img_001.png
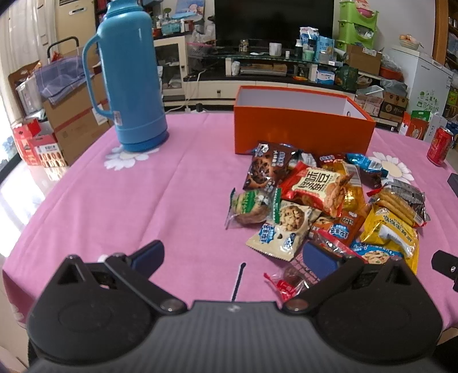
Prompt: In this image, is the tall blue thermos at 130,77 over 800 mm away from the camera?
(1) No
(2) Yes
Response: (1) No

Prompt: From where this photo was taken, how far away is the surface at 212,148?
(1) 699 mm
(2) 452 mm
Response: (2) 452 mm

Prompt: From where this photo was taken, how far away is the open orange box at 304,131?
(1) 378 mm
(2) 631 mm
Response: (1) 378 mm

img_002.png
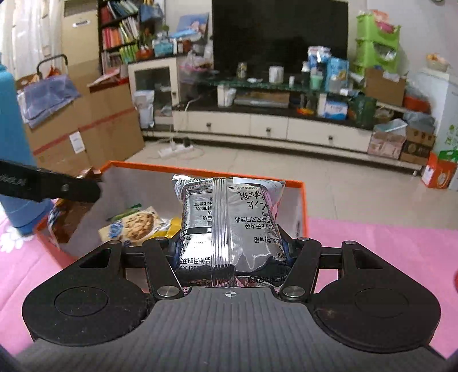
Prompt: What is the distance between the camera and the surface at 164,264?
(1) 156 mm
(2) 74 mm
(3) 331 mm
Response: (2) 74 mm

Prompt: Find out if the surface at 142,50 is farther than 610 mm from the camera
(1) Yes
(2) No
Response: (1) Yes

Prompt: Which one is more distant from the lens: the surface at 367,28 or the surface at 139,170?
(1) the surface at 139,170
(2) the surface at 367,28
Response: (2) the surface at 367,28

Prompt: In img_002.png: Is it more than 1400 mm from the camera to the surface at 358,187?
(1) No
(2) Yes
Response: (1) No

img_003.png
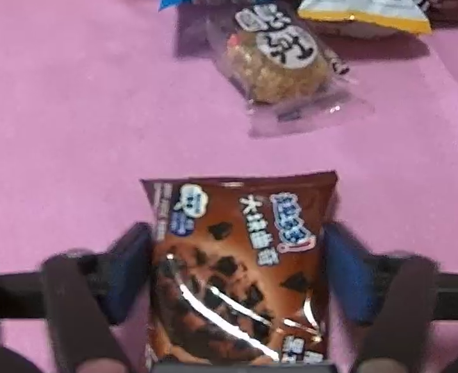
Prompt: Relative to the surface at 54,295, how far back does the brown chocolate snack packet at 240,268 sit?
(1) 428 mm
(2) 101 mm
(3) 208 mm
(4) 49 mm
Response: (4) 49 mm

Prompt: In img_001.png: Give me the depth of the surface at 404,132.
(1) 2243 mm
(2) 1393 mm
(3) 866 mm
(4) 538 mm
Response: (2) 1393 mm

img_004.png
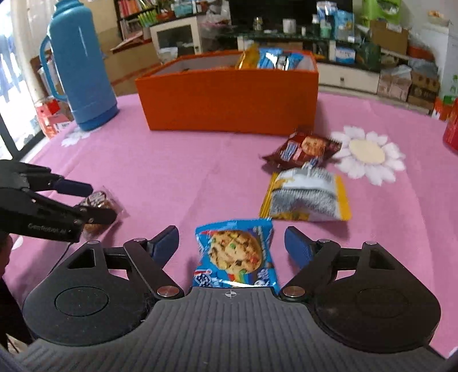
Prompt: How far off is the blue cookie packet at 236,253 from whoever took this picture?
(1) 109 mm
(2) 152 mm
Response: (2) 152 mm

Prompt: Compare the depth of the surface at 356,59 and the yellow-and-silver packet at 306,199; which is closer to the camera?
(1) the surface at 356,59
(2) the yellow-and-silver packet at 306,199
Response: (2) the yellow-and-silver packet at 306,199

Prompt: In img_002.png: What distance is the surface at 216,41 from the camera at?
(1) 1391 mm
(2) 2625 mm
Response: (1) 1391 mm

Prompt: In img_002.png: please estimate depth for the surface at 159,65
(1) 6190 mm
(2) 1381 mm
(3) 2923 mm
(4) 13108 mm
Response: (2) 1381 mm

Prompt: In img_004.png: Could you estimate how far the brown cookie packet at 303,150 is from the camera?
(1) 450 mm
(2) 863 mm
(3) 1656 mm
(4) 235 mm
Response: (4) 235 mm

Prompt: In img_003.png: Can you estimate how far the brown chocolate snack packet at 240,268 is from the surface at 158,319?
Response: 27 mm.

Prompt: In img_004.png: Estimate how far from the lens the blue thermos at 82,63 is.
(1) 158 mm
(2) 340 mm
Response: (2) 340 mm

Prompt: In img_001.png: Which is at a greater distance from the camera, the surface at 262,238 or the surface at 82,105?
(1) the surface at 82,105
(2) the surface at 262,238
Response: (1) the surface at 82,105

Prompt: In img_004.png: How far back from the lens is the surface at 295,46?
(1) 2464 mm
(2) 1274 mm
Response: (2) 1274 mm

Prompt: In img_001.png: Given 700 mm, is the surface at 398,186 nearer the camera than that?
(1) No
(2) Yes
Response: (2) Yes

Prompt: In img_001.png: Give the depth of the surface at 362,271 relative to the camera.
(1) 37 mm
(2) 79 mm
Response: (2) 79 mm

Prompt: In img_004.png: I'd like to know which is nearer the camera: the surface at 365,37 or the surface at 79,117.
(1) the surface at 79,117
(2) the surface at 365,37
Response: (1) the surface at 79,117

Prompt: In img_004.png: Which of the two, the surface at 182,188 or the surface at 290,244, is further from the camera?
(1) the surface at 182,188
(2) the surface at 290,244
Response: (1) the surface at 182,188

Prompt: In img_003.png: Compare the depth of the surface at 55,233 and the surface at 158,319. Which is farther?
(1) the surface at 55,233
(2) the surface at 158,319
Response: (1) the surface at 55,233

